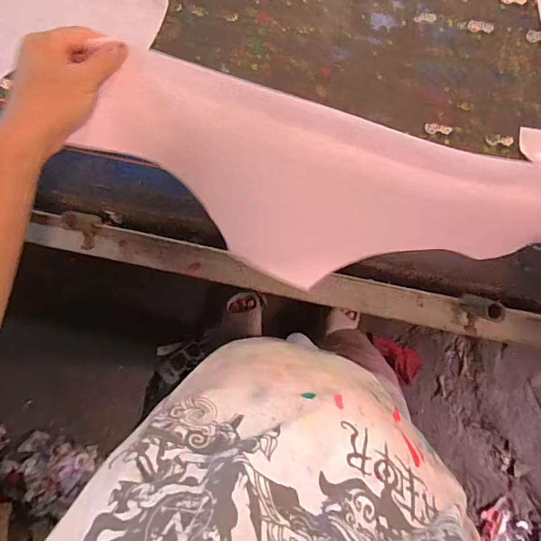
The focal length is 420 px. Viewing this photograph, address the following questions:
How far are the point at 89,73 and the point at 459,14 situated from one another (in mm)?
478

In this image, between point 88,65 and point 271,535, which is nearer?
point 271,535

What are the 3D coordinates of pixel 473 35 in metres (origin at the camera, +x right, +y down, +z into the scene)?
(0.269, -0.314, 0.518)

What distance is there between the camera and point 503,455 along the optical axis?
145.1 cm

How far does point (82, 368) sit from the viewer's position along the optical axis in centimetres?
141.0

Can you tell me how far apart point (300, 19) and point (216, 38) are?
115 mm

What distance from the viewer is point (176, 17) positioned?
498 mm

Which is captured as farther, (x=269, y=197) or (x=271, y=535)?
(x=269, y=197)

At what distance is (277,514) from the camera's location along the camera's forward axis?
0.995ft

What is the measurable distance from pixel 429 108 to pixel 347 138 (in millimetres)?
197

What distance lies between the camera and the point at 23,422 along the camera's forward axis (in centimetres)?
138.9

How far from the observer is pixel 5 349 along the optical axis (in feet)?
4.68

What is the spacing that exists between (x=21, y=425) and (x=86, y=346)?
11.32 inches

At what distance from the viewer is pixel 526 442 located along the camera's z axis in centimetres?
145.1

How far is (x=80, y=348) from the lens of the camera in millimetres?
1417

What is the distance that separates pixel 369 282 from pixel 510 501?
1.26m

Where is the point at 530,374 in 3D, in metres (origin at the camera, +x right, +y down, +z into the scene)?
(0.811, 0.297, 1.455)

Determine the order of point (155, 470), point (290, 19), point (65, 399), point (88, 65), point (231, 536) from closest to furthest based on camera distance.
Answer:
point (231, 536), point (155, 470), point (88, 65), point (290, 19), point (65, 399)

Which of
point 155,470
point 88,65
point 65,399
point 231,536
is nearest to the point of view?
point 231,536

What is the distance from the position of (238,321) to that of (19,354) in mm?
745

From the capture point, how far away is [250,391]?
40.6cm

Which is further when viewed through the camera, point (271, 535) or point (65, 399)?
point (65, 399)

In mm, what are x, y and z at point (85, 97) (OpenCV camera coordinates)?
(-182, -172, 377)
